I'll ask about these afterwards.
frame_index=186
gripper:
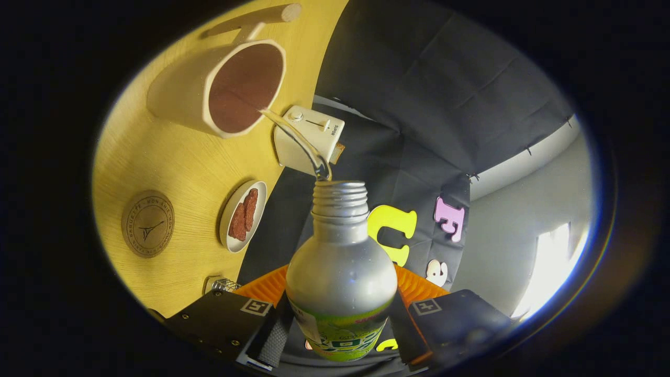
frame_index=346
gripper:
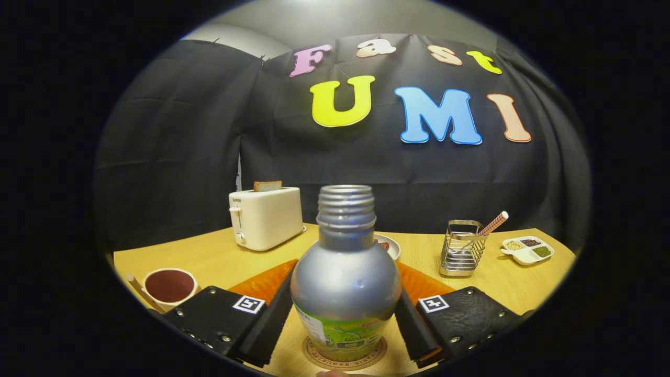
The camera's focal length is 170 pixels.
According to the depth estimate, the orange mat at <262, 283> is 0.10 m from the camera.
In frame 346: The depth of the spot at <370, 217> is 0.09 m.
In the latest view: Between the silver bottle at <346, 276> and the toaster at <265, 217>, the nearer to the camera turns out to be the silver bottle.
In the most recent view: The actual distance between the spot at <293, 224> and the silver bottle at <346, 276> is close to 0.46 m.
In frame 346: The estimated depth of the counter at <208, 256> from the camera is 0.34 m.
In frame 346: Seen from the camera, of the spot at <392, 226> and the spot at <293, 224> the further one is the spot at <392, 226>.
